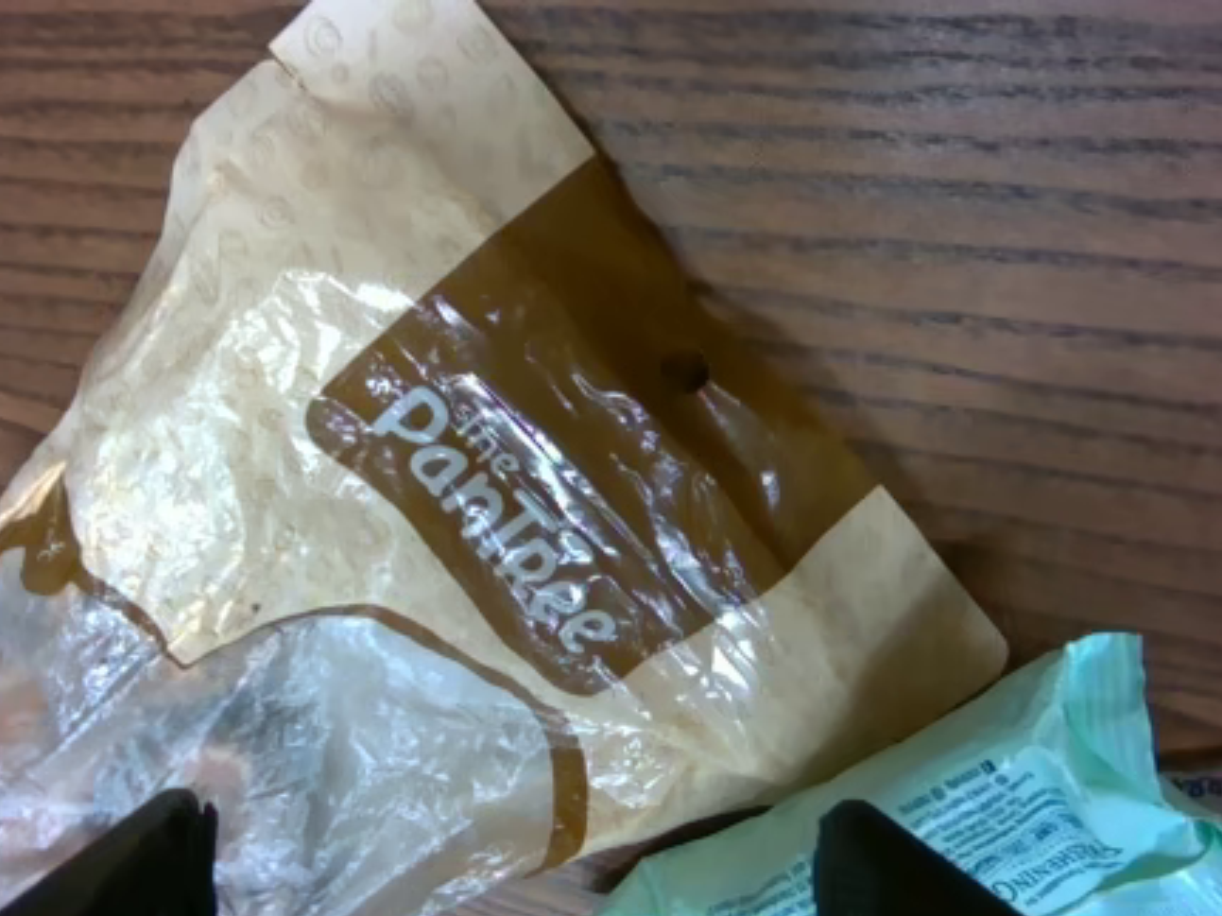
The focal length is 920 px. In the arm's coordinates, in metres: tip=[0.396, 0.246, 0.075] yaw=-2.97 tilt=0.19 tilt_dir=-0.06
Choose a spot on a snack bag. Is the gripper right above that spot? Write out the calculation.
Snack bag: pixel (438, 571)
Where the gripper would land: (608, 584)
Offset right in the image: about -0.028 m
Offset up in the image: about 0.000 m
Image right, in the arm's axes = (cos(yaw), sin(yaw)) = (cos(-2.97), sin(-2.97)) = (-0.985, -0.171)
Image up, in the arm's axes = (-sin(yaw), cos(yaw)) = (0.171, -0.985)
Move = offset right * image right + offset up * image up = -0.028 * (-0.985, -0.171) + 0.000 * (0.171, -0.985) = (0.028, 0.005) m
Goal = tip + move = (0.396, 0.246) + (0.028, 0.005) = (0.424, 0.251) m
Distance to move = sqrt(0.028^2 + 0.005^2) = 0.028 m
Lined up (within 0.02 m)? 0.028 >= 0.02, so no
